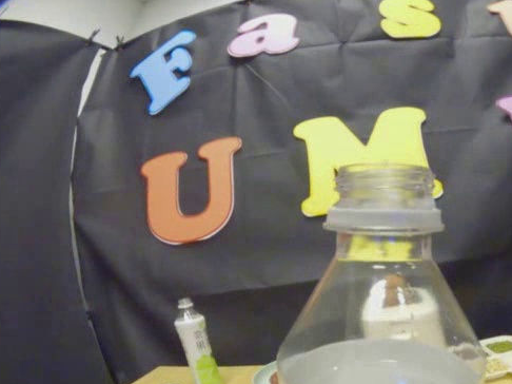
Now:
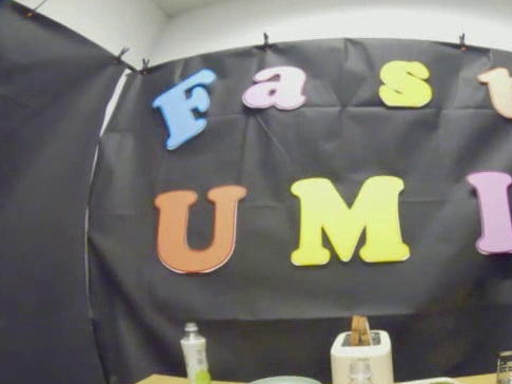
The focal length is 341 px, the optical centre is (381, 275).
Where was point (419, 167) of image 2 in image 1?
[440, 96]
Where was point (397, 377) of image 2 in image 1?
[448, 340]
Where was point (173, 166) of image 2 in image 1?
[158, 130]
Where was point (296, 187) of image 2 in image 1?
[299, 129]
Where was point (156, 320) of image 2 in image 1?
[155, 302]
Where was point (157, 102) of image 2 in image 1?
[135, 72]
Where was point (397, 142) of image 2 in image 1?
[410, 73]
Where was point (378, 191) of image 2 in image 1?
[397, 123]
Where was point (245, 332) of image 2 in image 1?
[257, 304]
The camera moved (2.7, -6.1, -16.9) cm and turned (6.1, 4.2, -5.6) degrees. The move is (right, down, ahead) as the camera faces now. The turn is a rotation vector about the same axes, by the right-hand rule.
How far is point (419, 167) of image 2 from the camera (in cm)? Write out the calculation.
Match in image 1: (440, 96)
Lens distortion: too large to triangulate
Estimated depth ~ 101.0 cm
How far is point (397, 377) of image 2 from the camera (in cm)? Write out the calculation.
Match in image 1: (448, 340)
Lens distortion: too large to triangulate
Estimated depth ~ 93.0 cm
